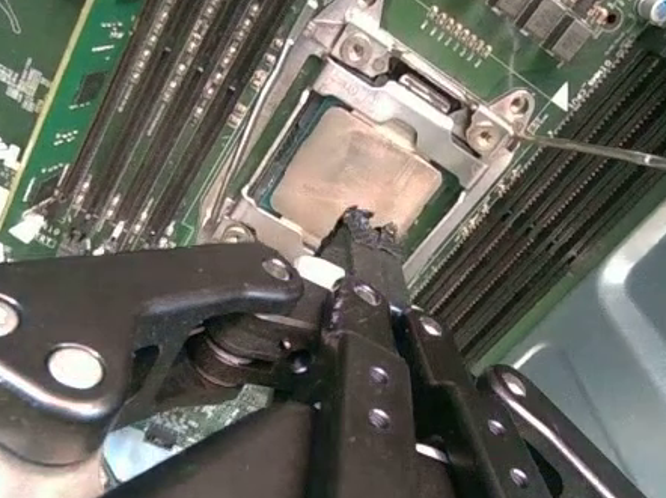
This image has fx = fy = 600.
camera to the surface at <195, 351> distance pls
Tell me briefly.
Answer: Roughly 10.6 cm.
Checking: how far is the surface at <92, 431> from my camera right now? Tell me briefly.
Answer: That's 6.5 cm.
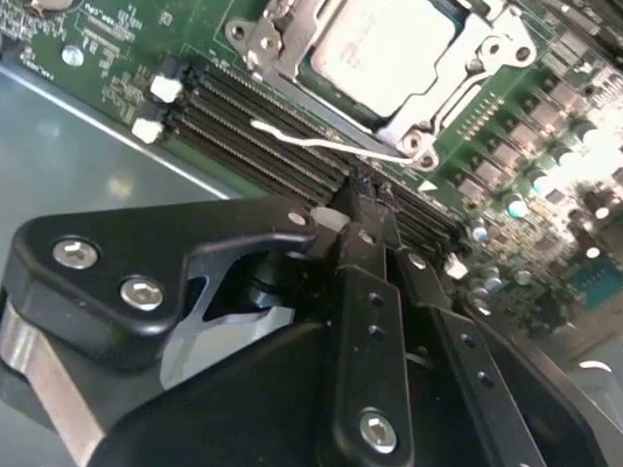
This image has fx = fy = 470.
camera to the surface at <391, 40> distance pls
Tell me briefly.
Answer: Roughly 16.7 cm.
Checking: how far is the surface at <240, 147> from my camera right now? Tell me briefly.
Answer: That's 20.5 cm.
